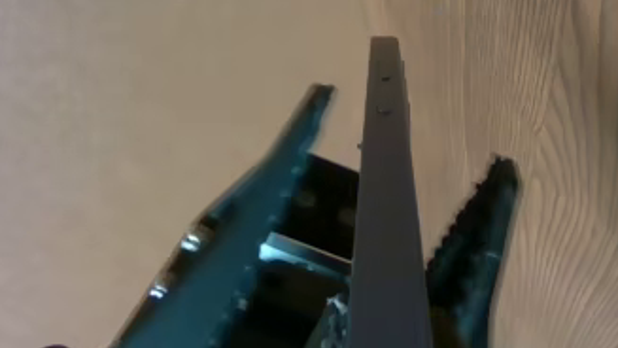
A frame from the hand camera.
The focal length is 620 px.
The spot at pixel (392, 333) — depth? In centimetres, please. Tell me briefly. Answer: Roughly 7.4 cm.
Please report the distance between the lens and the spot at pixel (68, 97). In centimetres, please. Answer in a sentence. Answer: It's 54.0 cm away.
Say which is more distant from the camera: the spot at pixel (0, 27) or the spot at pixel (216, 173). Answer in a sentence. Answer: The spot at pixel (216, 173), it's more distant.
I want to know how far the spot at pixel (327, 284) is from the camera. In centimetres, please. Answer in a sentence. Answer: It's roughly 20.2 cm from the lens.
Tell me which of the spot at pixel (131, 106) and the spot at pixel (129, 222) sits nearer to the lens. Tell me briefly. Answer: Closer: the spot at pixel (131, 106)
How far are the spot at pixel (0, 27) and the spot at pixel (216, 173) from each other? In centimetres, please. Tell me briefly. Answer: Roughly 28.7 cm in a straight line.
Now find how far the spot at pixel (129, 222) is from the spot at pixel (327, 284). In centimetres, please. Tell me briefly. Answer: Best guess: 53.7 cm.
